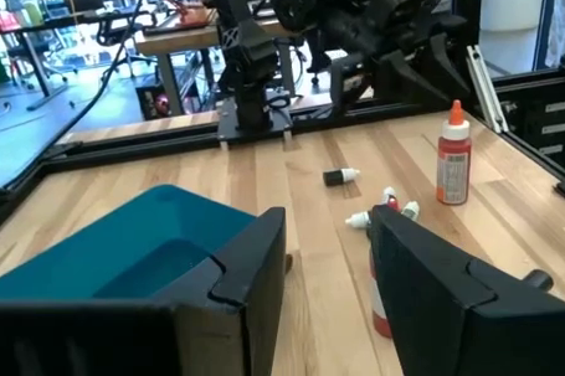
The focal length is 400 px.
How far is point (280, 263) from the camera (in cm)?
9.0
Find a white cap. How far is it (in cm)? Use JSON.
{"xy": [359, 221], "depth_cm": 43.5}
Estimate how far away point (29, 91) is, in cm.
448.1
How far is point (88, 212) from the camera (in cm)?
54.7
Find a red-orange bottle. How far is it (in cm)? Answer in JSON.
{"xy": [456, 134], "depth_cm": 42.2}
